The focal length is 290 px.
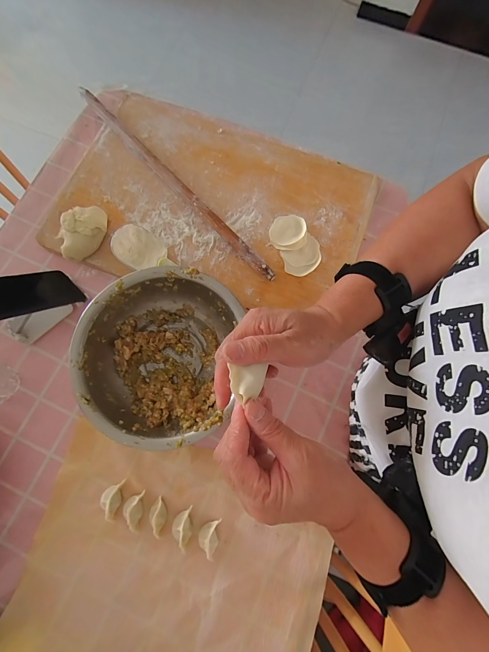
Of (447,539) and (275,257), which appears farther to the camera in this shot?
(275,257)

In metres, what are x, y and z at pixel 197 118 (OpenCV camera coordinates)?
(-0.103, -0.456, 0.628)

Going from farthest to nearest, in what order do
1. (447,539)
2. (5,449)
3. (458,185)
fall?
(5,449), (458,185), (447,539)

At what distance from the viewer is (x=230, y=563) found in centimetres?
45.6

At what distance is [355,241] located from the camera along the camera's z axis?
576 mm

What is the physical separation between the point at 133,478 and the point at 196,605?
0.213m

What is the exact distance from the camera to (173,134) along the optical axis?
61.8cm

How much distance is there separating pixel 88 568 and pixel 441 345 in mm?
588

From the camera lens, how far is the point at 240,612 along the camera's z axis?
0.444m

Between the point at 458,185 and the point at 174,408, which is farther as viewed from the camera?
the point at 174,408

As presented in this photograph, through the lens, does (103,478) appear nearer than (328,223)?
Yes

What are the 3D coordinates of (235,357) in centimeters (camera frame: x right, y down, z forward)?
(-0.7, 2.5, 23.0)

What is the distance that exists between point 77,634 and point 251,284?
60.8cm

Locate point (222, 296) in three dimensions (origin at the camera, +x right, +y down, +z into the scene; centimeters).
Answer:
(-3.7, -4.9, 48.0)

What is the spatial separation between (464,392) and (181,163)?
0.626m

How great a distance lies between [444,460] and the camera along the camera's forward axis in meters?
0.215

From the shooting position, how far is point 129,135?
1.928ft

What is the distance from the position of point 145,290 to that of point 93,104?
0.444 metres

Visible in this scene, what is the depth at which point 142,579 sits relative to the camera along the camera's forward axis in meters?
0.447

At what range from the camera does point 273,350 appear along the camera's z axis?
0.237m

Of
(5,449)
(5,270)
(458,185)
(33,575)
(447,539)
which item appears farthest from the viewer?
(5,270)

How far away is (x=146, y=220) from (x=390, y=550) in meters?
0.597

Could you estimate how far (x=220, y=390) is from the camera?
0.238 metres
